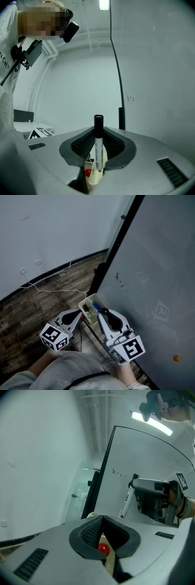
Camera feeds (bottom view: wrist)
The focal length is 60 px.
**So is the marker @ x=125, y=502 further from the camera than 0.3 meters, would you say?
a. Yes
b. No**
b. No

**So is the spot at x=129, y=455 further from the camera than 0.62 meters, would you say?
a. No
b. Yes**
a. No

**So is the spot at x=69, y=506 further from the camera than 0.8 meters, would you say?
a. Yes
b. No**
a. Yes

